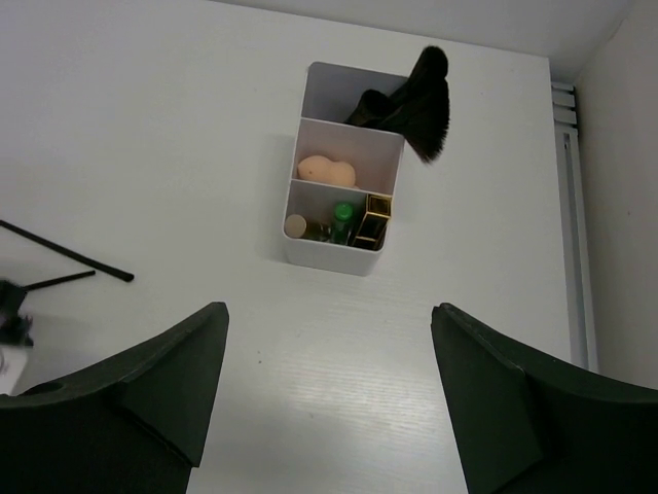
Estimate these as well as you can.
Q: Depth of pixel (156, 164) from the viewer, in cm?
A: about 45.7 cm
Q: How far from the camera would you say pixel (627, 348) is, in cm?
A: about 41.4 cm
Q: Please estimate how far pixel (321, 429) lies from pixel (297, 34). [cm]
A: about 49.1 cm
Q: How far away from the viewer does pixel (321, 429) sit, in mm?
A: about 369 mm
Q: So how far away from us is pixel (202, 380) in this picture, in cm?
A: about 11.9 cm
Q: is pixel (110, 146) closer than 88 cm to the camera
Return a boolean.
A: true
